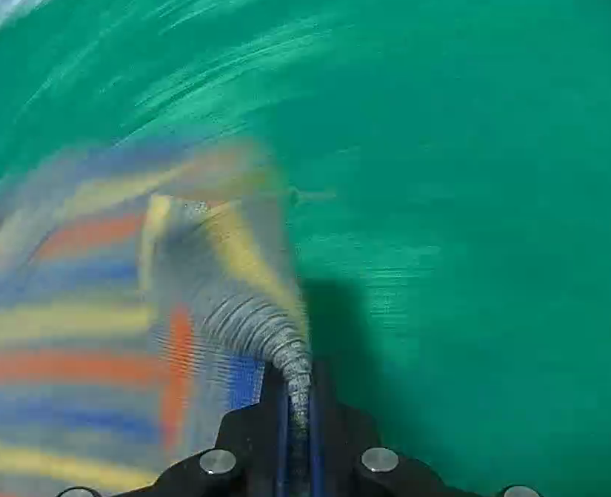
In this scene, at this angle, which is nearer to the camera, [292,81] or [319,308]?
[319,308]

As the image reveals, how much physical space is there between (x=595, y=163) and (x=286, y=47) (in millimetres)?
215

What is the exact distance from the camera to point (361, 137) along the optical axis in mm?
226

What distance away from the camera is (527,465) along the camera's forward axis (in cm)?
12.8

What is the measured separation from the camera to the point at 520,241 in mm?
171

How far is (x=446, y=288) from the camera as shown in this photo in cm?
17.0

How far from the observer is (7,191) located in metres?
0.294

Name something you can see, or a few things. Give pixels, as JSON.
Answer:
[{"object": "shirt", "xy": [244, 294]}]

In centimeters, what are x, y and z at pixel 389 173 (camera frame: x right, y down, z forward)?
(3.9, -3.5, 20.8)

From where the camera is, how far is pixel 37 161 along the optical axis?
1.002 ft

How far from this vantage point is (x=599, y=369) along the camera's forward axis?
5.34 inches

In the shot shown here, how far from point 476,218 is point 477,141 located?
0.046 m

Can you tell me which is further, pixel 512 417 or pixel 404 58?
pixel 404 58

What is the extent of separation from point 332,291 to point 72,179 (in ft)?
0.650

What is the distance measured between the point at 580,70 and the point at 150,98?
0.930ft

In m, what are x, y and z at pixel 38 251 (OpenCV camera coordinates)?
(-0.158, 0.001, 0.240)

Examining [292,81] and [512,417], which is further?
[292,81]

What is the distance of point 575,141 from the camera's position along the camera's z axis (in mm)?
188
